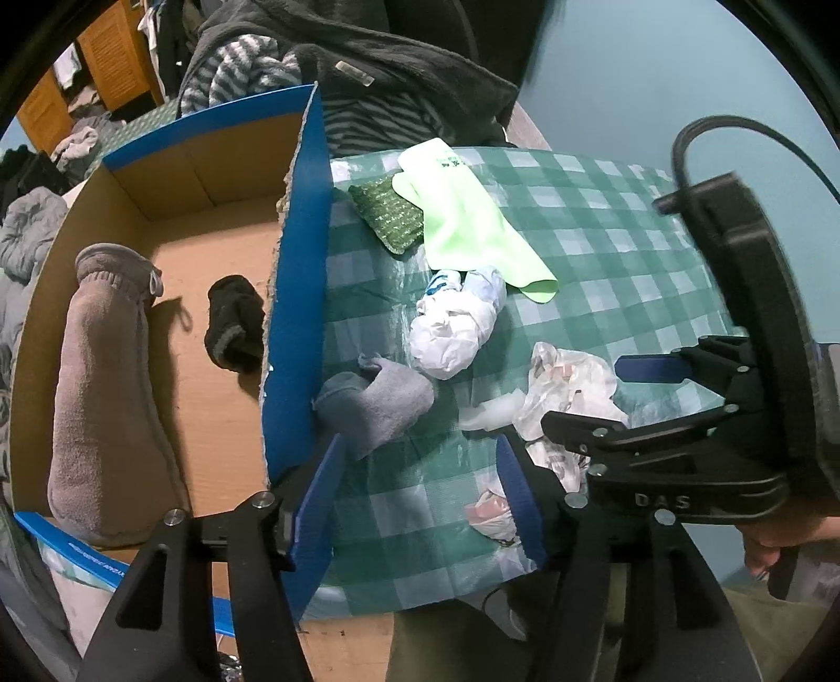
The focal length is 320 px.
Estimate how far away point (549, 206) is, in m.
0.278
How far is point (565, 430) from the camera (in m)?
0.144
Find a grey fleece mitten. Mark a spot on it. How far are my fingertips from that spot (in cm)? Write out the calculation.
Where the fingertips would meet: at (417, 436), depth ≈ 13.1 cm
Grey fleece mitten: at (371, 413), depth ≈ 15.9 cm
Forward = object depth − fingertip depth = 15.9 − 13.1 = 2.8 cm
Right of the fingertips ≈ -2.3 cm
Down from the fingertips ≈ -0.5 cm
Distance = √(forward² + right² + down²) = √(2.8² + (-2.3)² + (-0.5)²) = 3.7 cm
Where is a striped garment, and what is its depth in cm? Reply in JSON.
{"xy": [380, 126], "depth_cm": 41.0}
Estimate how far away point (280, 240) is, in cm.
10.8
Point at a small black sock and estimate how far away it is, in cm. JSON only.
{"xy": [234, 332], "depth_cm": 15.4}
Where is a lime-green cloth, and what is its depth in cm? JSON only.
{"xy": [468, 233], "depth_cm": 24.5}
